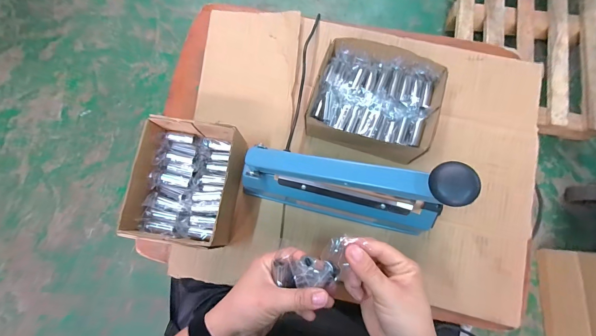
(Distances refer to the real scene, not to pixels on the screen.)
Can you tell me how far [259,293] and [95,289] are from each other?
40.78 inches

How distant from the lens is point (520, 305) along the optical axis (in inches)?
17.77

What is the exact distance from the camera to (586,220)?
1003mm

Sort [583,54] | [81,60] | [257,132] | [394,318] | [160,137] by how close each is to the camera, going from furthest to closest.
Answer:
[81,60] > [583,54] > [257,132] > [160,137] > [394,318]

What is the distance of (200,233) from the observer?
0.450 metres

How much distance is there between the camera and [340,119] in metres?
0.473

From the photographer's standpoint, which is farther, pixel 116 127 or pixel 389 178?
pixel 116 127

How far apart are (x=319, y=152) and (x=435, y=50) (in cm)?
29.9

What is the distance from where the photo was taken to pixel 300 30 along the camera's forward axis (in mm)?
555

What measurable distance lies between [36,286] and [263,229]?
1064 mm

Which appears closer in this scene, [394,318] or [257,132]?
[394,318]

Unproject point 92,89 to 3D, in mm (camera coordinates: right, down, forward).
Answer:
(-843, -324, 1167)

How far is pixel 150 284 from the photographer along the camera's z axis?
1.026 meters

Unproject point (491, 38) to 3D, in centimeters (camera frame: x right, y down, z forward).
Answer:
(71.7, -48.0, 105.4)

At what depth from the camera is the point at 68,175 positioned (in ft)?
3.578

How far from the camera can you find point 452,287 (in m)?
0.462

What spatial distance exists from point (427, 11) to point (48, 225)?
1.734 m

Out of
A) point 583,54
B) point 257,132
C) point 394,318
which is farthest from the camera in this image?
point 583,54

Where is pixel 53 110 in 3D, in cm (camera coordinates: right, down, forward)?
(-99.8, -23.4, 115.8)

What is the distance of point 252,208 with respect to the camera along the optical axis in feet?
1.631

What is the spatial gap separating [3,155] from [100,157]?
37.6 centimetres

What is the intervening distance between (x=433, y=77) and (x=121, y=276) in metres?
1.159

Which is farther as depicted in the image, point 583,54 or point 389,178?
point 583,54
